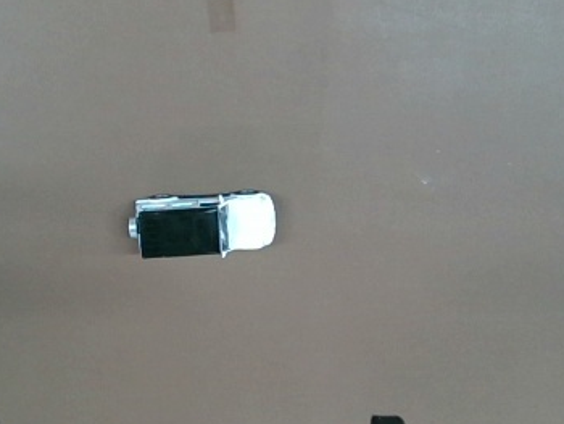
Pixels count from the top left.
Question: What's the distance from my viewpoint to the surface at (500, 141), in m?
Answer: 0.605

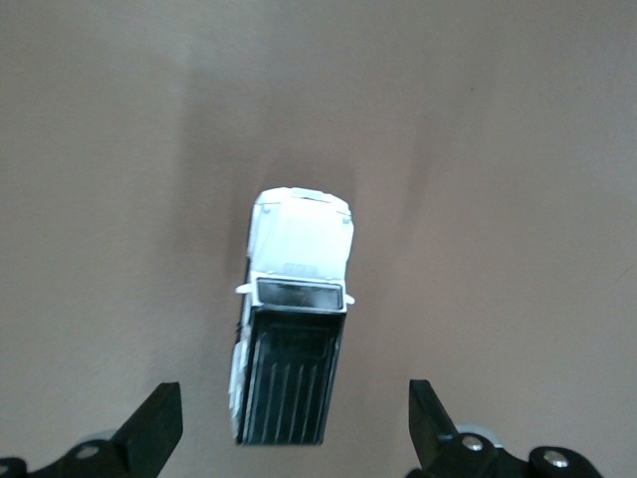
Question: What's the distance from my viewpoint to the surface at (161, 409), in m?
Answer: 0.132

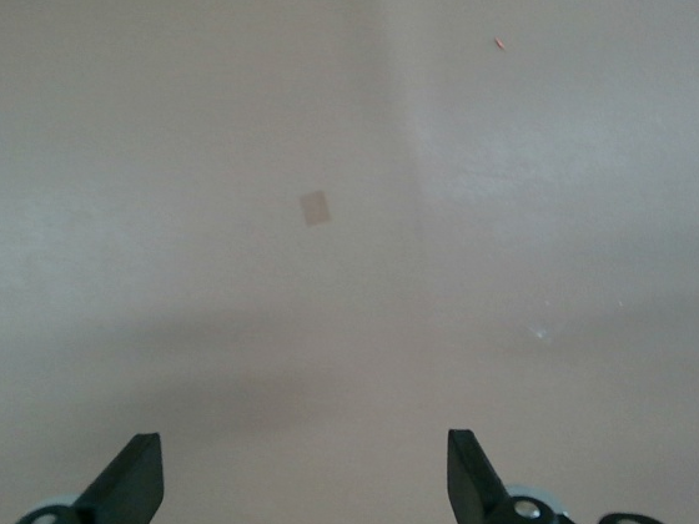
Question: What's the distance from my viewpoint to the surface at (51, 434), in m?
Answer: 0.461

